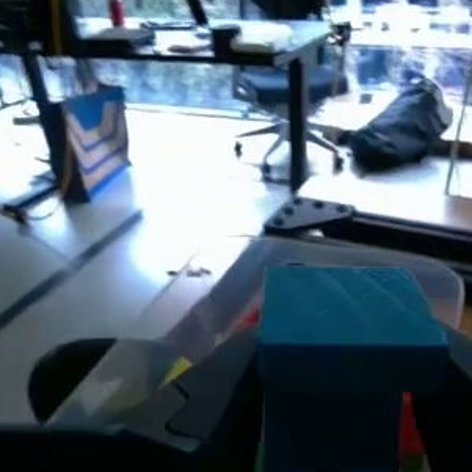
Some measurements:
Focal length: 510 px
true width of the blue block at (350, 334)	0.029 meters
